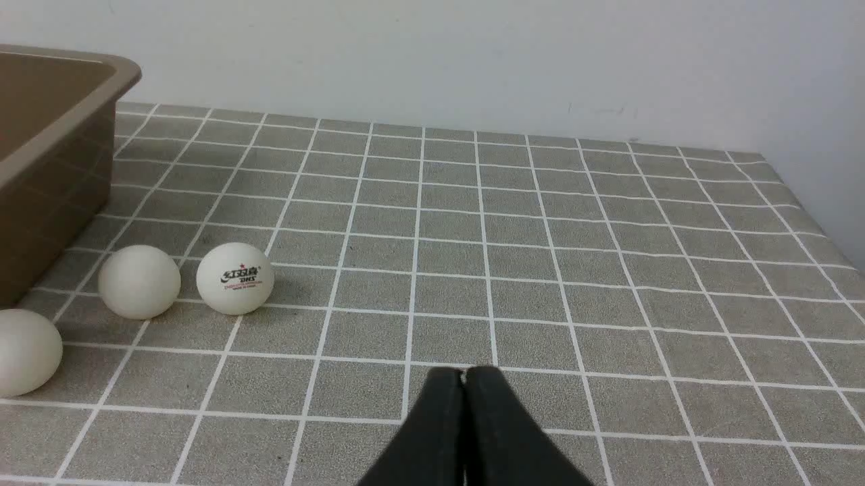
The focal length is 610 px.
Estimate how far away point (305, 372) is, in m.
0.320
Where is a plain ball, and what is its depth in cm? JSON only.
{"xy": [139, 281], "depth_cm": 32.0}
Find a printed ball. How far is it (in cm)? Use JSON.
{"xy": [234, 279], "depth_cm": 33.0}
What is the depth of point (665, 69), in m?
0.538
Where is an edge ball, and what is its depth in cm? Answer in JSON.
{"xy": [23, 362], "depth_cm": 27.5}
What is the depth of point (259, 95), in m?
0.557
